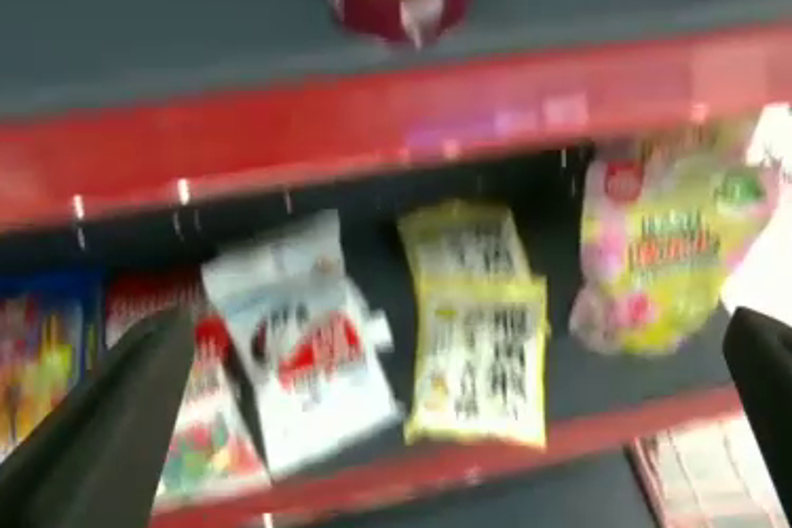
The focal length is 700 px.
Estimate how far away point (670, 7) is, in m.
0.325
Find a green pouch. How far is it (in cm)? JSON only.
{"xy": [672, 205], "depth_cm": 60.6}
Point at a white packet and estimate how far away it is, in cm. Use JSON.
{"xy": [284, 326], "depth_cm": 67.0}
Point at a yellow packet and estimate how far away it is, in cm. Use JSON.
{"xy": [467, 319], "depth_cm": 70.8}
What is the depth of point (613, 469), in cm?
106.3
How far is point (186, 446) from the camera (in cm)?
63.5
